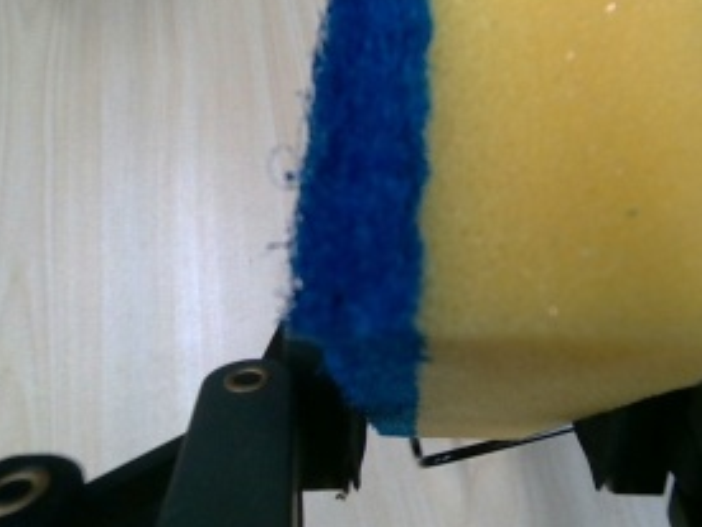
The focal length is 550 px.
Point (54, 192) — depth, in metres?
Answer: 0.266 metres
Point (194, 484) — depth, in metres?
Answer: 0.056 metres
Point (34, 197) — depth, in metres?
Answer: 0.267 metres
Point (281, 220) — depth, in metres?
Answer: 0.246 metres
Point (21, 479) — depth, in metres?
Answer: 0.061 metres
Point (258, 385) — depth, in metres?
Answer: 0.072 metres
